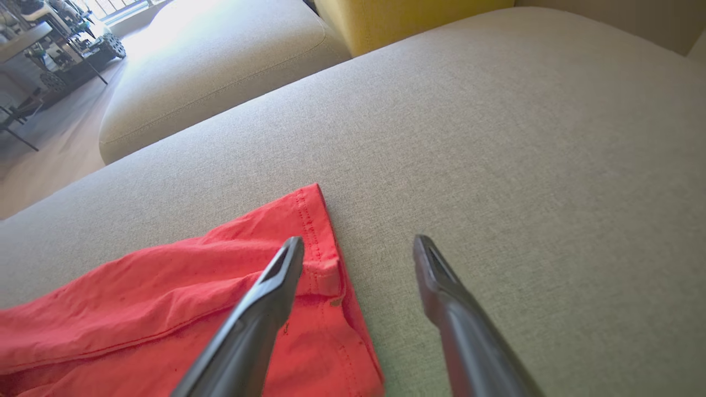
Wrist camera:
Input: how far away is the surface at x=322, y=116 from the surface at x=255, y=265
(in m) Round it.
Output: 0.17m
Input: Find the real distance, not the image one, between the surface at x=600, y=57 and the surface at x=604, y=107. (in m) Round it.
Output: 0.08m
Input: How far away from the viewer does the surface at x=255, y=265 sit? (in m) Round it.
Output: 0.18m
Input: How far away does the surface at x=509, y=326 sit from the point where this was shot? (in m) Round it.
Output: 0.14m
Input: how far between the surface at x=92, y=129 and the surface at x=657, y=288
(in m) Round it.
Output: 2.19m
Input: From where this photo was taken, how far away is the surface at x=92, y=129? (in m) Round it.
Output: 1.48m
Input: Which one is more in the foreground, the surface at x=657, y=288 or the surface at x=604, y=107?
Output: The surface at x=657, y=288
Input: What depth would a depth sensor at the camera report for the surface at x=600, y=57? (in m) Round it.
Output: 0.24m
